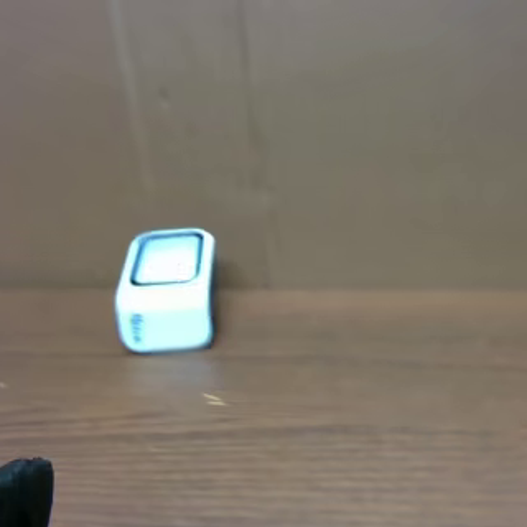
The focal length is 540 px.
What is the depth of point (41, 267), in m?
0.728
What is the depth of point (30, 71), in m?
0.618
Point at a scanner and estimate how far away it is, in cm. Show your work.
Position in the image: (165, 292)
Opposite edges: (116, 290), (213, 290)
Apparent size = 213 - 116 = 97 px
Physical size: about 9.6 cm
Depth = focal length * physical size / apparent size = 540 * 9.6 / 97 = 53.4 cm
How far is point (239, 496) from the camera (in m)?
0.353
